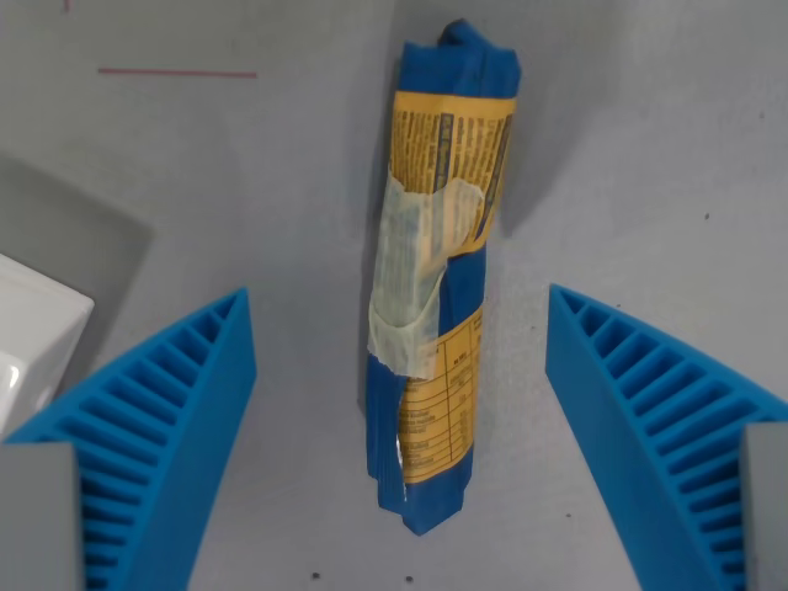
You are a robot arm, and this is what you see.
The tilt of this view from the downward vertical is 23°.
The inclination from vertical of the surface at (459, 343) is 39°.
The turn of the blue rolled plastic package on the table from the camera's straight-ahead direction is 1°.
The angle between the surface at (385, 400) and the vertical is 36°.
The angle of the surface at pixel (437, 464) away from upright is 59°.
